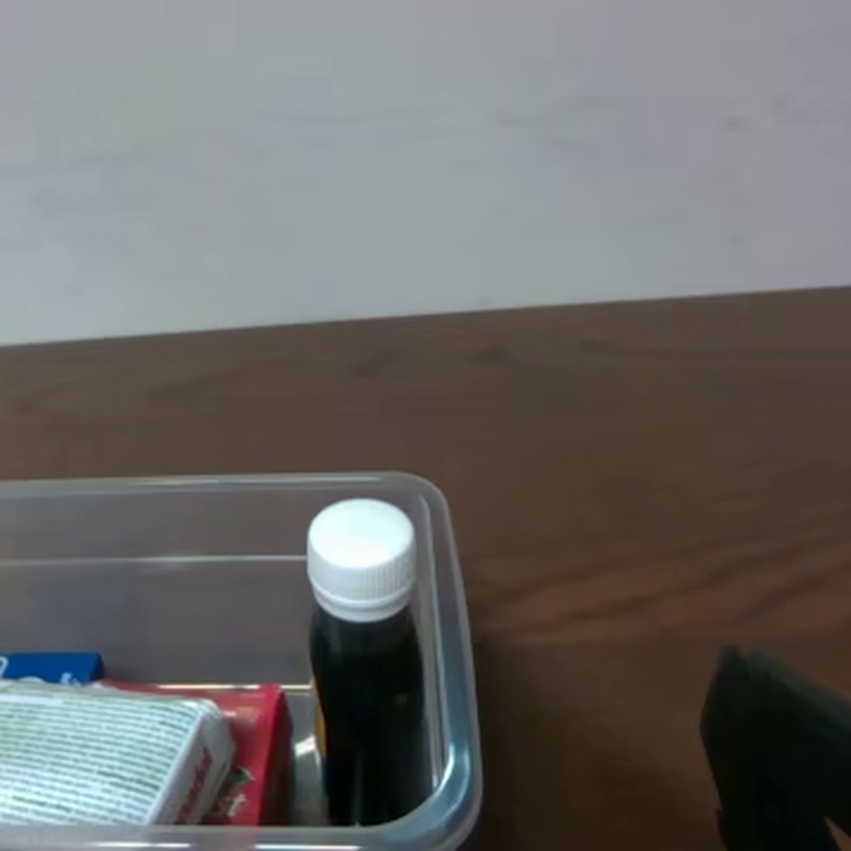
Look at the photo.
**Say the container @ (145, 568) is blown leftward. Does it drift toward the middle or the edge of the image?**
the edge

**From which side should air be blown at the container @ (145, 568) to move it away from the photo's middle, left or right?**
right

